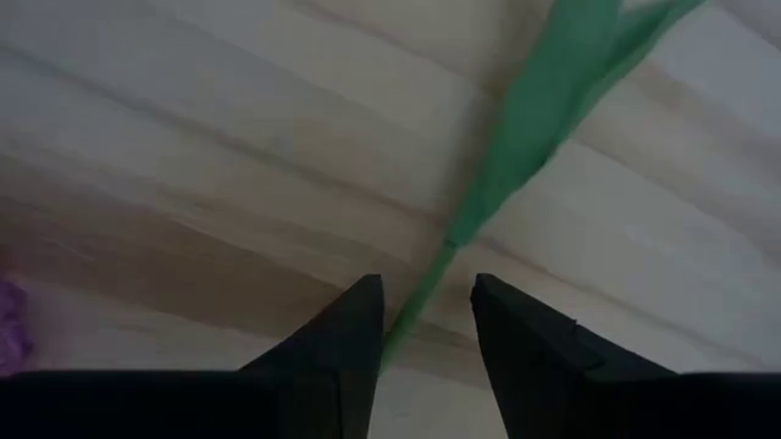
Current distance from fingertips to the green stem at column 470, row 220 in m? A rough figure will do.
0.02 m
